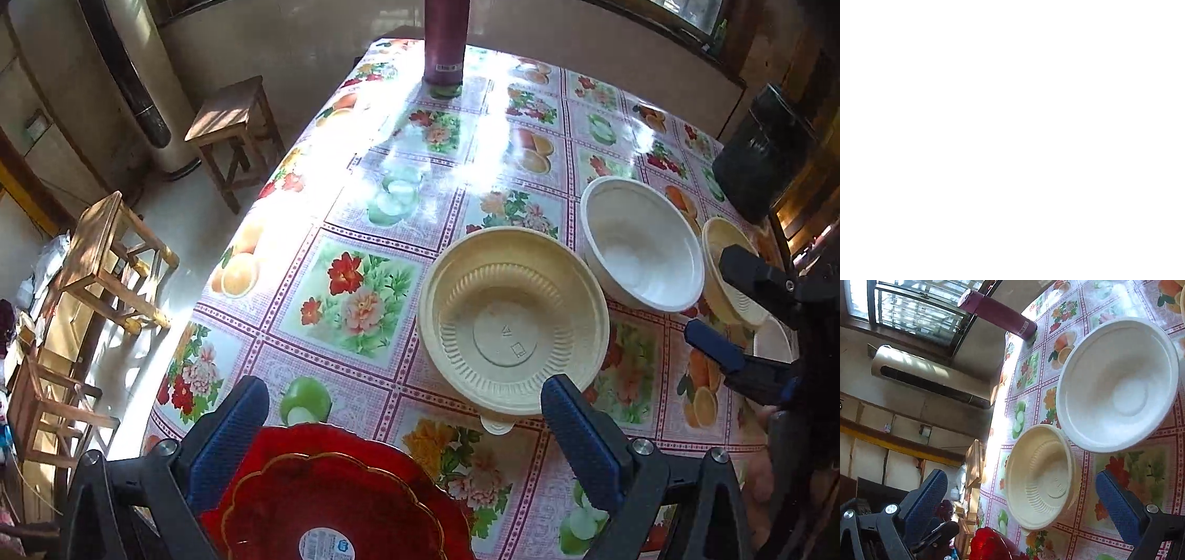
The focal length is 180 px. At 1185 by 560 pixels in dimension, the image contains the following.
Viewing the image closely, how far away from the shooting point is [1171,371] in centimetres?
9.4

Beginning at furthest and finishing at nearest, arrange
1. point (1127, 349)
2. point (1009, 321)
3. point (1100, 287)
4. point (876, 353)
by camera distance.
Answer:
point (876, 353)
point (1009, 321)
point (1100, 287)
point (1127, 349)

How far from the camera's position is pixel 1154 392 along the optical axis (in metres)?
0.14

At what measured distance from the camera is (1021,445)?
0.27 m

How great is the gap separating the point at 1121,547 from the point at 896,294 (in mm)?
2038

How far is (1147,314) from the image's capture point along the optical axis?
6.13 inches

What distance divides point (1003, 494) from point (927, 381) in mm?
1690

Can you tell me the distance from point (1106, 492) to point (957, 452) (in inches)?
83.80

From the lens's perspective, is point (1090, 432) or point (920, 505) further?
point (1090, 432)

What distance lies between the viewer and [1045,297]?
0.43 meters

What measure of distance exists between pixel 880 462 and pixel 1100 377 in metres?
2.24

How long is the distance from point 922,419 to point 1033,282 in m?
1.74

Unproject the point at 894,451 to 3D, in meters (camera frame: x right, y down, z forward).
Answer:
(-1.347, 0.355, 1.701)

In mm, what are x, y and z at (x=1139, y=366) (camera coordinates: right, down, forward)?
(143, -61, 158)

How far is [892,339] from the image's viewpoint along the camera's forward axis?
156.8cm

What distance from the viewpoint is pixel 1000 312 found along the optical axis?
1.304 feet

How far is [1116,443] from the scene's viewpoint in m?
0.12

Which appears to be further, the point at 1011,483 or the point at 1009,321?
the point at 1009,321

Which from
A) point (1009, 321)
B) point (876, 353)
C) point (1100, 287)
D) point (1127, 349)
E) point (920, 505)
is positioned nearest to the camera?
point (920, 505)

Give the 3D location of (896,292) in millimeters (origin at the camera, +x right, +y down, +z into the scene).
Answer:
(-1081, -1158, 1062)

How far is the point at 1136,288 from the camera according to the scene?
171 millimetres

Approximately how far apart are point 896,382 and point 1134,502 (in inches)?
86.75

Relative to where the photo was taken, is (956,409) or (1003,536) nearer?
(1003,536)
